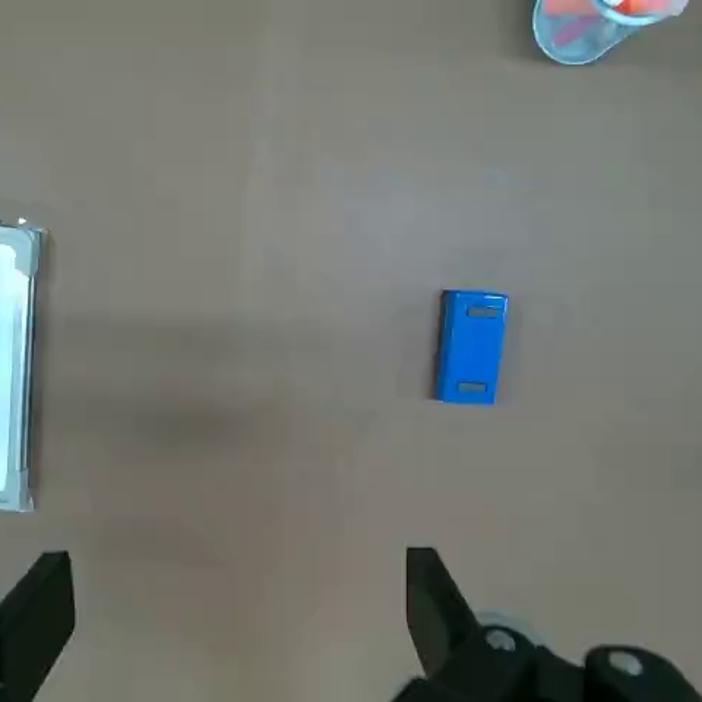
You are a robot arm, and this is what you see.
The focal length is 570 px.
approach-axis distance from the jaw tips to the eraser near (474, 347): 0.39 metres
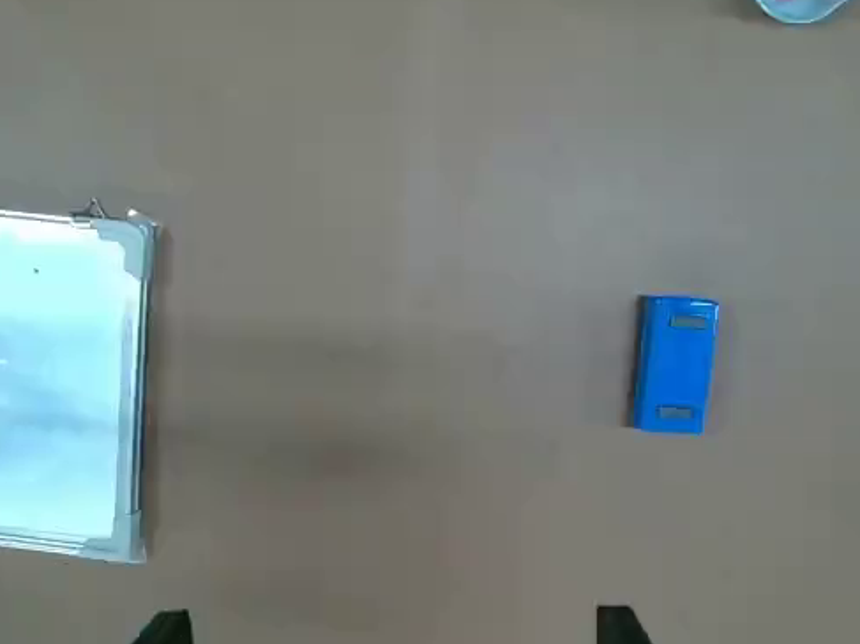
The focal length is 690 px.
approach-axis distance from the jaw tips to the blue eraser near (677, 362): 0.39 metres
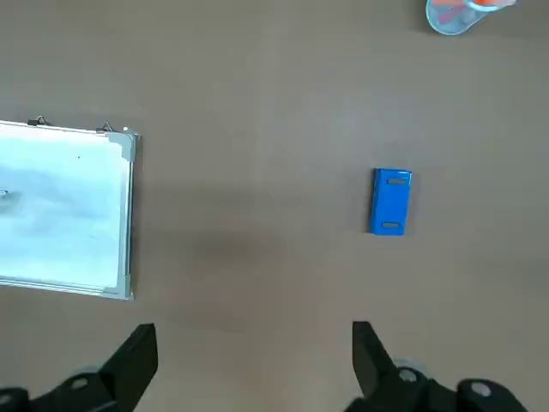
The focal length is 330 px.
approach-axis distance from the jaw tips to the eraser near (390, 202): 0.39 metres
